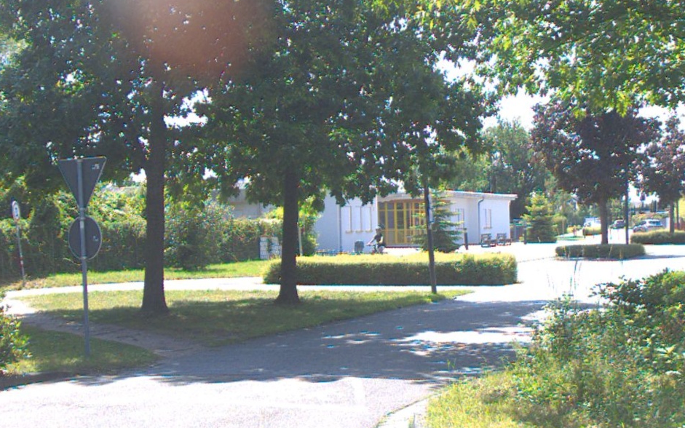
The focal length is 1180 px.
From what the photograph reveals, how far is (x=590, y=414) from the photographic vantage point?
30.3ft

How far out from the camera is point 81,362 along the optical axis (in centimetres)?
1591

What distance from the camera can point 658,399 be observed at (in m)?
9.17

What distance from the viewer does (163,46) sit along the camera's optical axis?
19.8 m

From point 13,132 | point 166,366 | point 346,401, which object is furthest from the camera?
point 13,132

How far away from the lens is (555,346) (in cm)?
1144

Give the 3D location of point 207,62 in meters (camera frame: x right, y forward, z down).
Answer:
(-2.33, 20.54, -2.51)

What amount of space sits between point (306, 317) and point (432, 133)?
17.7 ft

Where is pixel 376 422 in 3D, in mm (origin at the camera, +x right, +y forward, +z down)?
(305, 10519, 1786)

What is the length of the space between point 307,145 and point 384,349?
18.9 ft

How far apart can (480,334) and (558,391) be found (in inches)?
337

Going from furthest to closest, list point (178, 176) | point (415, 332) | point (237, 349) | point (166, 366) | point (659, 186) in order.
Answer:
point (659, 186) → point (178, 176) → point (415, 332) → point (237, 349) → point (166, 366)

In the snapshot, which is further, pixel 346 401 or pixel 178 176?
pixel 178 176

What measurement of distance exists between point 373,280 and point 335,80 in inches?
425

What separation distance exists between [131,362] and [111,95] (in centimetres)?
817

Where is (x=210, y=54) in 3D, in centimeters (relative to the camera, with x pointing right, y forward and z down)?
(-221, 1974, -254)

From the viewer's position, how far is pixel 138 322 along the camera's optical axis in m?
22.0

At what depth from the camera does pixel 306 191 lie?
1114 inches

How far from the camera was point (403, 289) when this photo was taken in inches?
1197

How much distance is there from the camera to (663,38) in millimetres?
14533

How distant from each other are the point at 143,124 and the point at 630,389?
1410 cm

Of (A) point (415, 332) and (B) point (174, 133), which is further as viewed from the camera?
(B) point (174, 133)
